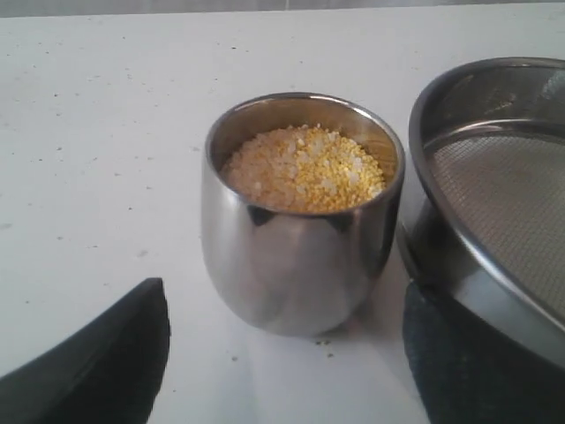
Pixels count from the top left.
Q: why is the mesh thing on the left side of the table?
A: it's actually on the right side.
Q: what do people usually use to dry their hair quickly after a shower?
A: a hair dryer
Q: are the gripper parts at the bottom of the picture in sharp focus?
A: no, they look dark and blurry.
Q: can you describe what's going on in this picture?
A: a shiny metal cup filled with yellowish grains sits on a white surface, with a metal sieve partly in view to its right. two dark, blurry gripper parts show at the bottom edge.
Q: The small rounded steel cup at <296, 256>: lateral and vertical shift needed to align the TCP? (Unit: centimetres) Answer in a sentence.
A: Lining the jaws up with the small rounded steel cup at <296, 256> requires a translation of 0.3 centimeters to the right and 0.1 centimeters up.
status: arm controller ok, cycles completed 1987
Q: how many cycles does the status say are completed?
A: 1987 cycles
